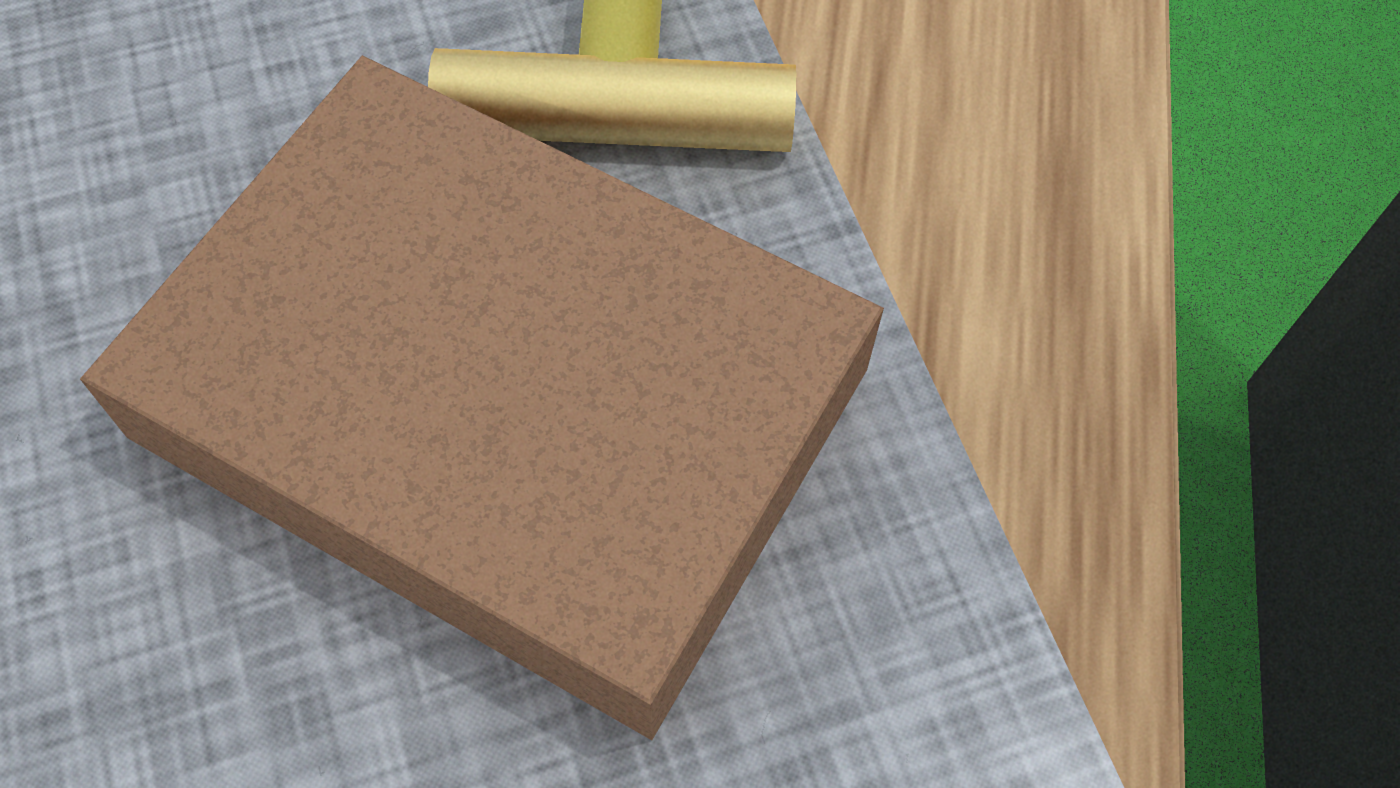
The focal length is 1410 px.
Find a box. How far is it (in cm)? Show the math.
Location: (495, 384)
Endpoints: (360, 571), (592, 167)
Size in the image = √((592 - 360)² + (571 - 167)²) = 466 px
Physical size ≈ 12.7 cm
Distance from the camera = focal length × physical size / size in the image = 1410 × 12.7 / 466 = 38.4 cm
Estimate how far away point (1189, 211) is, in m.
1.42
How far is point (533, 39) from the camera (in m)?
0.46
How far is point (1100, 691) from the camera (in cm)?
36.9
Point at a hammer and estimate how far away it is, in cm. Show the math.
Location: (624, 88)
Endpoints: (430, 62), (795, 79)
Size in the image = √((795 - 430)² + (79 - 62)²) = 365 px
Physical size ≈ 11.0 cm
Distance from the camera = focal length × physical size / size in the image = 1410 × 11.0 / 365 = 42.5 cm
